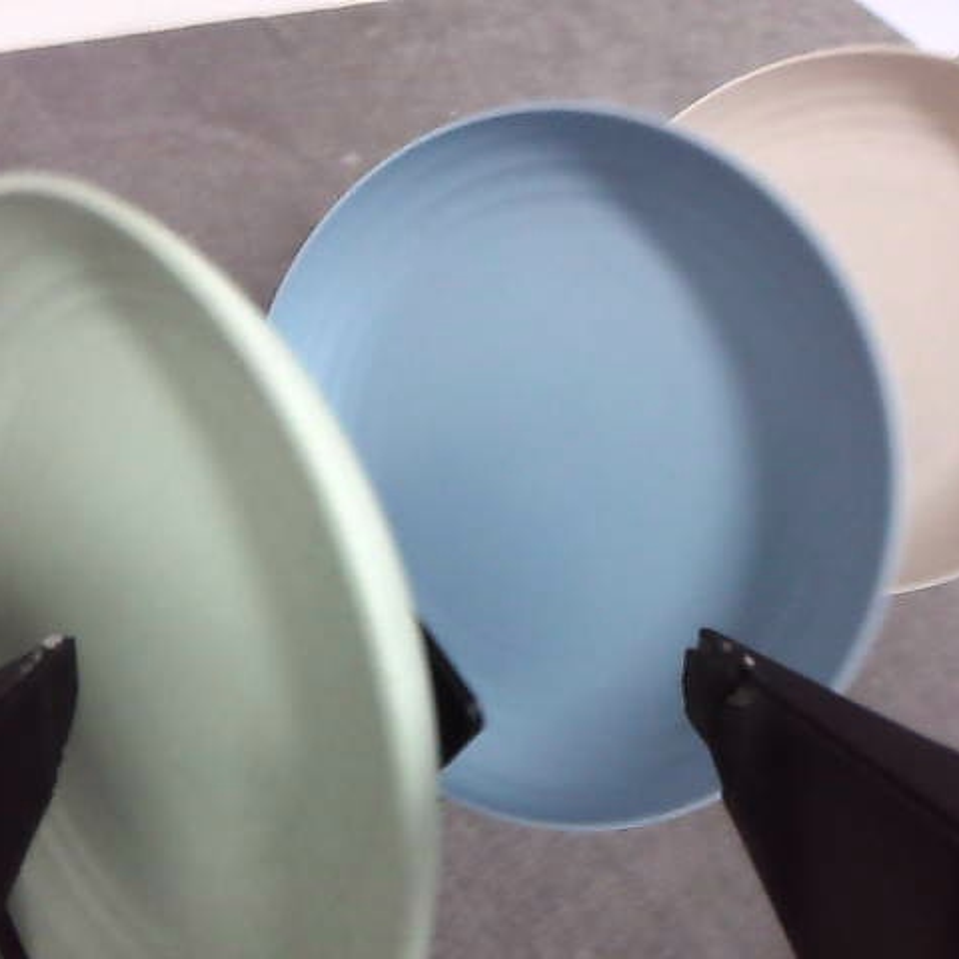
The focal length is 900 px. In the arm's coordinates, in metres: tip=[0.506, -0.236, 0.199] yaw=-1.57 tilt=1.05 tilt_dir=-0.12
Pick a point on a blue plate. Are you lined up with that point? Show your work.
Blue plate: at (614, 438)
Spot straight below the gripper: (385, 664)
Offset right in the picture ~ 0.080 m
Offset up in the picture ~ 0.113 m
Picture right, in the arm's axes = (cos(yaw), sin(yaw)) = (cos(-1.57), sin(-1.57)) = (0.001, -1.000)
Picture up, in the arm's axes = (-sin(yaw), cos(yaw)) = (1.000, 0.001)
Move = offset right * picture right + offset up * picture up = 0.080 * (0.001, -1.000) + 0.113 * (1.000, 0.001) = (0.113, -0.080) m
New position = tip + move = (0.506, -0.236) + (0.113, -0.080) = (0.619, -0.316) m
Distance to move = sqrt(0.113**2 + (-0.080)**2) = 0.138 m
Lined up (within 0.02 m)? 0.138 >= 0.02, so no
